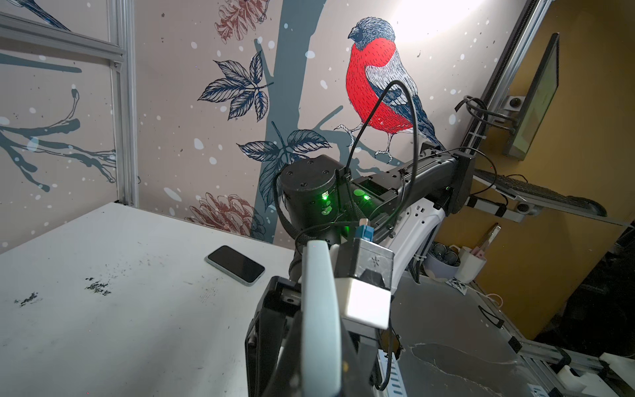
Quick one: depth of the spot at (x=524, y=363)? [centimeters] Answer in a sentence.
It's about 58.0 centimetres away.

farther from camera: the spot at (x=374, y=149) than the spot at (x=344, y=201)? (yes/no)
yes

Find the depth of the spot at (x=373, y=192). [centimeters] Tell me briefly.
32.2 centimetres or so.

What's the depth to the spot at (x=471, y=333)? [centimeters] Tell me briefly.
Looks like 62.2 centimetres.

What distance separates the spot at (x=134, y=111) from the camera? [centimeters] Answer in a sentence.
That's 67.3 centimetres.

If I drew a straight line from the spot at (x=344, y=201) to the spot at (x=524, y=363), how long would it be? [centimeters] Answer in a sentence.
It's about 72.6 centimetres.

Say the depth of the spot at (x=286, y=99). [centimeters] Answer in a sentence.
I'd say 63.3 centimetres.

